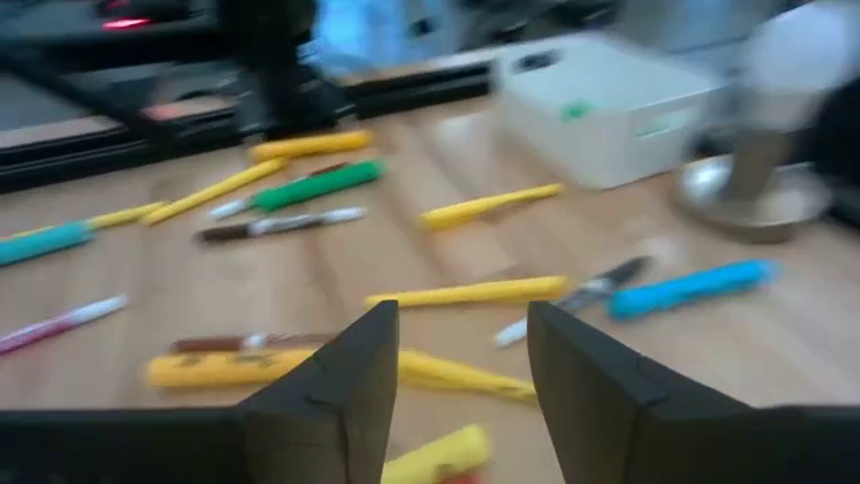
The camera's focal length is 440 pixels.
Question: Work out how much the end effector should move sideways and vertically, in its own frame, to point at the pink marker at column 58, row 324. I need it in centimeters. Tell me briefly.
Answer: Shift 25.6 centimeters to the left and 9.5 centimeters down.

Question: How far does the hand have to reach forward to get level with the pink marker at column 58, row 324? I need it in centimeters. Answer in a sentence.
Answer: Depth-wise, along the approach, the pink marker at column 58, row 324 lies in front of the fingers by 15.5 centimeters.

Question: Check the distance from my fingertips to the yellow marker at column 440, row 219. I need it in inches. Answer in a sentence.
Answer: The Euclidean distance from the gripper fingertips to the yellow marker at column 440, row 219 is 9.8 inches.

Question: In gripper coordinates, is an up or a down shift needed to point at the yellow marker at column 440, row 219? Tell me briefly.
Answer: You'd move down.

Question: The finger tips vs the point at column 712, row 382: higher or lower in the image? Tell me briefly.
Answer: In the image, the finger tips appear higher than the point at column 712, row 382.

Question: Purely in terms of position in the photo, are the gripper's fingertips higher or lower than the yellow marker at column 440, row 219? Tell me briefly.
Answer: The gripper's fingertips are lower in the photo.

